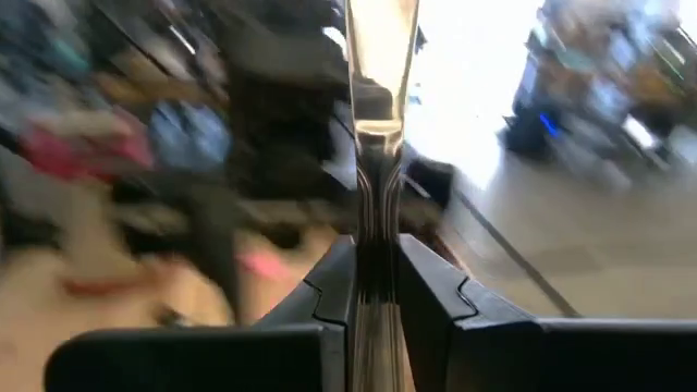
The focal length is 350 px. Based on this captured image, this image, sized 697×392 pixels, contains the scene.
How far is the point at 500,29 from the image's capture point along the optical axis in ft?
12.019

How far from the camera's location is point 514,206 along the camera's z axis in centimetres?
273.2

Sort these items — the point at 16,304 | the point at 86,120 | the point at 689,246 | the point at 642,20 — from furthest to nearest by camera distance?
the point at 642,20, the point at 689,246, the point at 16,304, the point at 86,120

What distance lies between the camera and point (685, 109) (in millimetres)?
3104

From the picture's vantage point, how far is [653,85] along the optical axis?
3165mm

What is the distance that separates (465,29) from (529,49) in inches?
27.03

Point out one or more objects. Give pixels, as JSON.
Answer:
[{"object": "shiny metal utensil", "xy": [375, 109]}]

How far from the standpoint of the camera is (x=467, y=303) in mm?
66

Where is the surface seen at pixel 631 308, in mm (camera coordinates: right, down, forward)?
(1488, 604, 1834)

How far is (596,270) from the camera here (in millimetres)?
2099

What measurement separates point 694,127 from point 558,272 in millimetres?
2367

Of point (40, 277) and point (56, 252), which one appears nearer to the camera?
point (40, 277)

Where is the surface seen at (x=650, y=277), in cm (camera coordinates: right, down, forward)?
(179.3, 49.5, 206.8)

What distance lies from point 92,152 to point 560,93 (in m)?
4.030

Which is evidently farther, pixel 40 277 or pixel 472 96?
pixel 472 96

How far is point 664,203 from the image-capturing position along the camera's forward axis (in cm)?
290.3

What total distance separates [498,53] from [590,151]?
1359mm

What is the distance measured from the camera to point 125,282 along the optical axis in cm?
52.4
